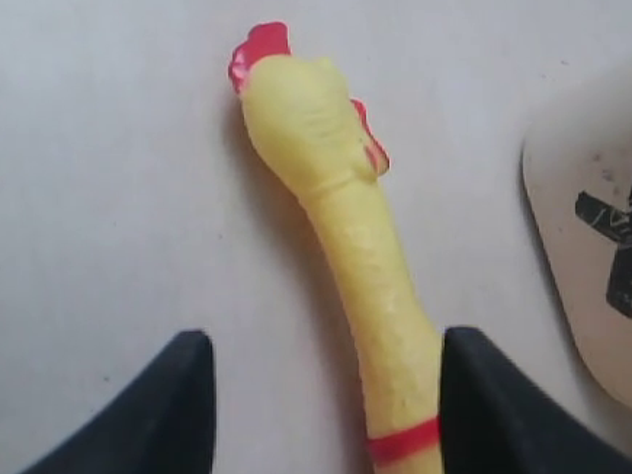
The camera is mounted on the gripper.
Out of point (578, 425) and point (523, 275), which is closer in? point (578, 425)
Out of point (278, 13) and point (333, 108), which is closer in? point (333, 108)
Out of point (54, 429) and point (317, 25), which is closer in? point (54, 429)
Kindly provide the distance between point (278, 13) and point (317, 25). [cm] 1.9 centimeters
